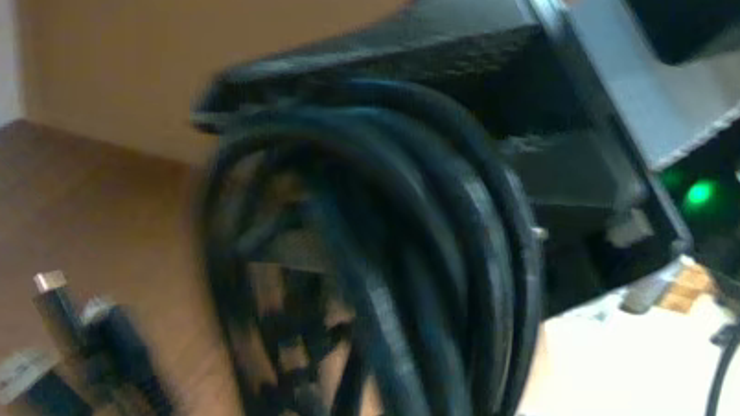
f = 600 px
Compare the depth of pixel [115, 216] and pixel [564, 277]; which is closer to the camera? Answer in a sentence.
Answer: Of pixel [115, 216] and pixel [564, 277], the one in front from the camera's view is pixel [564, 277].
Is the distance from the camera to pixel [231, 116] smaller than the distance from the camera to pixel [151, 346]? Write 1 for yes and 0 for no.
Answer: 1
Is pixel [477, 92] more in the foreground than pixel [19, 61]? Write 1 for yes and 0 for no.
Answer: 1
